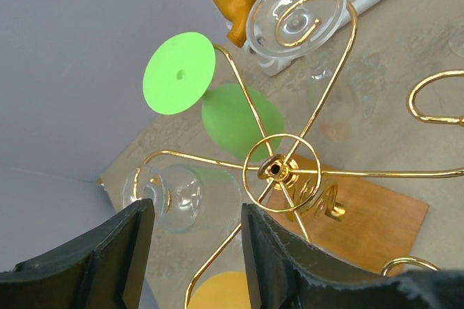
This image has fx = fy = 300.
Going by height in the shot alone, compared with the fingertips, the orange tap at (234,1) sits higher.
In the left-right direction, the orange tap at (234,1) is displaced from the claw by 3 cm right.
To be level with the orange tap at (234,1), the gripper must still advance 22 cm.
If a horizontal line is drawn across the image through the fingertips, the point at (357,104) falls above it.
